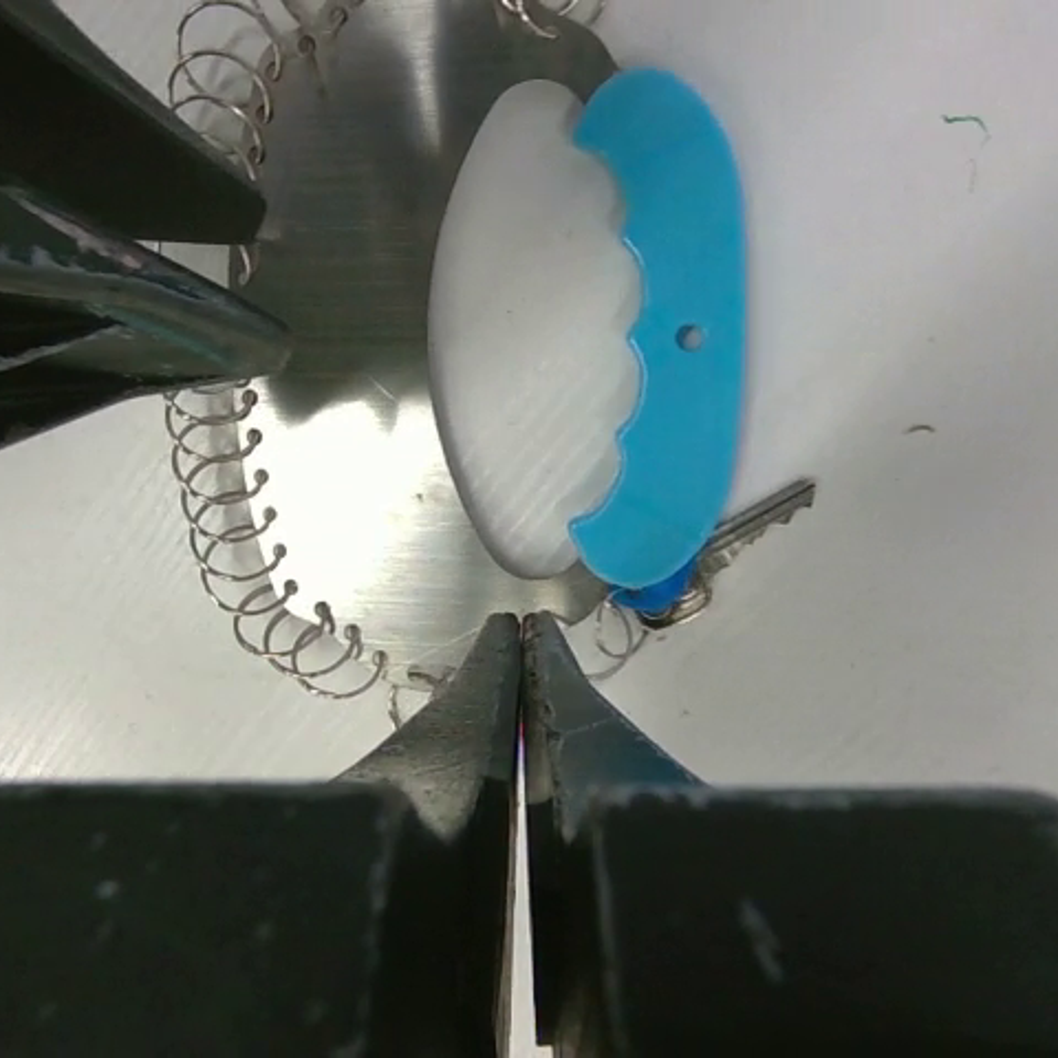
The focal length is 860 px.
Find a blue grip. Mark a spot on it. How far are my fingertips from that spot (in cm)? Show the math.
Where the fingertips would meet: at (522, 629), depth: about 14.9 cm
Blue grip: at (649, 126), depth: about 18.9 cm
Ahead = object depth - fingertip depth = 18.9 - 14.9 = 4.0 cm
Right of the fingertips: about 2.7 cm
Down from the fingertips: about -10.7 cm
Straight-line distance = sqrt(ahead^2 + right^2 + down^2) = sqrt(4.0^2 + 2.7^2 + (-10.7)^2) = 11.7 cm
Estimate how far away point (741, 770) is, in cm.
21.9
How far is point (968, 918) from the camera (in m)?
0.032
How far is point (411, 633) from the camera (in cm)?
22.0
